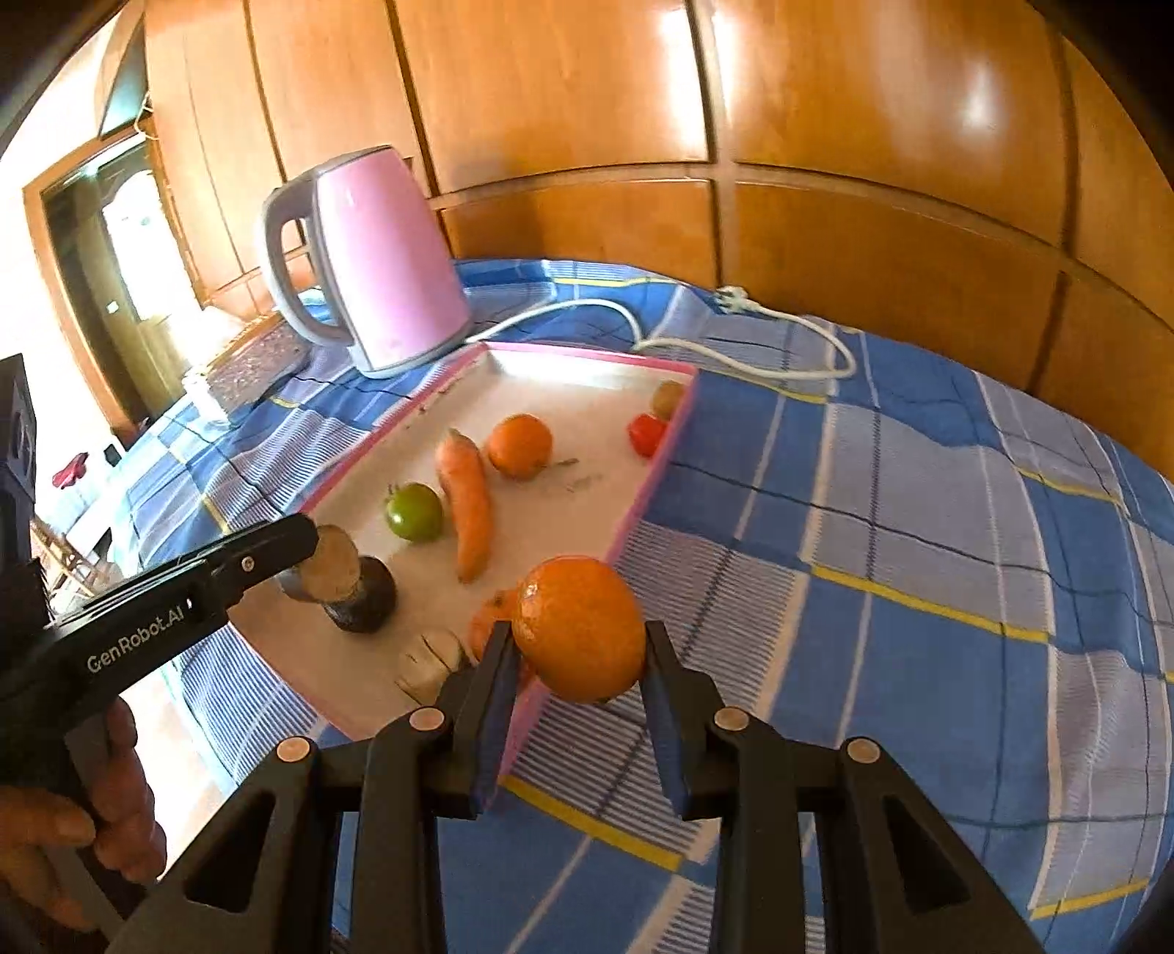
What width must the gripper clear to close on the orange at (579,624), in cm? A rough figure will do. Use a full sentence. From the image, the width of the orange at (579,624) is estimated at 3 centimetres.
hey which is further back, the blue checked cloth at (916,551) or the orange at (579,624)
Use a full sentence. Ranking the blue checked cloth at (916,551) and the orange at (579,624) by depth, the farther comes out as the blue checked cloth.
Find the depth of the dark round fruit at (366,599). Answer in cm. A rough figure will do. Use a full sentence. The z-distance from the camera to the dark round fruit at (366,599) is 20 centimetres.
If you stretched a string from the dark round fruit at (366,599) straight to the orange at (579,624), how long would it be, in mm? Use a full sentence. A string stretched from the dark round fruit at (366,599) to the orange at (579,624) would measure 145 millimetres.
